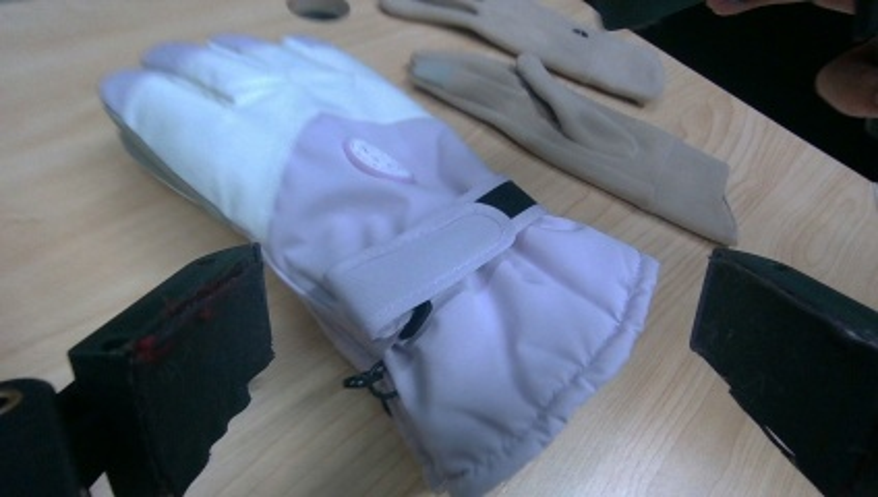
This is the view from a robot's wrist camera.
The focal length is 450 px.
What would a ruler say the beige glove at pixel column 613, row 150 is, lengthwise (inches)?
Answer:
Measured along its longest side, the beige glove at pixel column 613, row 150 is about 9.2 inches.
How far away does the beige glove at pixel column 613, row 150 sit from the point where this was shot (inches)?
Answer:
Relative to the camera, the beige glove at pixel column 613, row 150 sits at a depth of 11.9 inches.
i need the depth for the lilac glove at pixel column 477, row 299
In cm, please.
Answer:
The lilac glove at pixel column 477, row 299 lies at roughly 15.1 centimetres from the camera.
